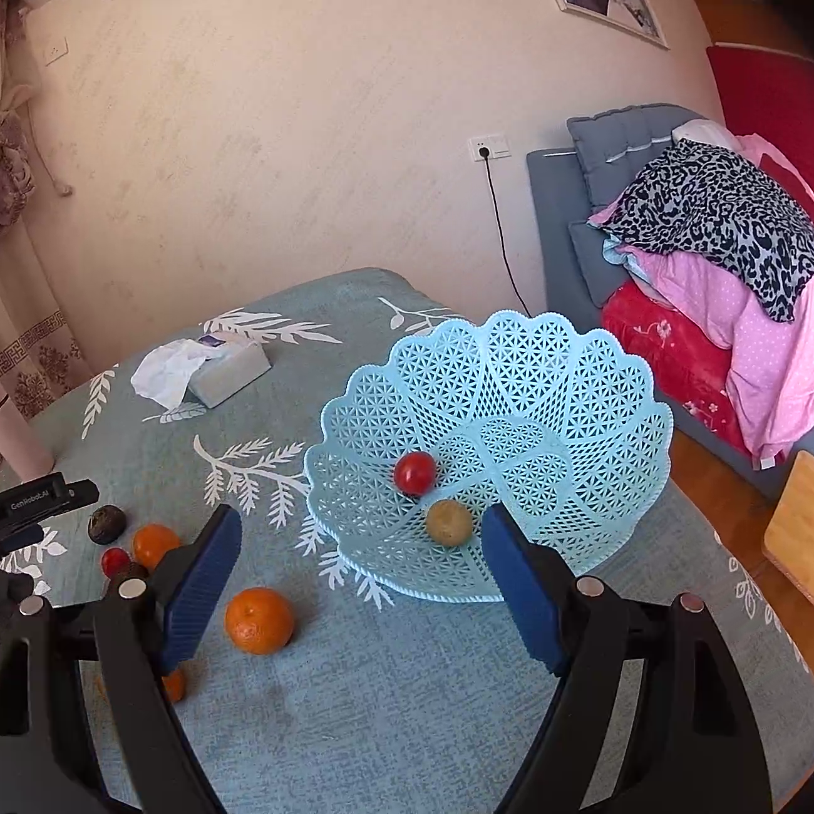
How broad is the tomato @ (x=416, y=470)?
2.7 cm
What depth would a depth sensor at the camera report for the tomato @ (x=416, y=470)?
Options: 14.8 cm | 23.9 cm
23.9 cm
Seen from the camera, which is farther off, the orange @ (x=259, y=614) or the light blue lattice basket?
Options: the orange | the light blue lattice basket
the light blue lattice basket
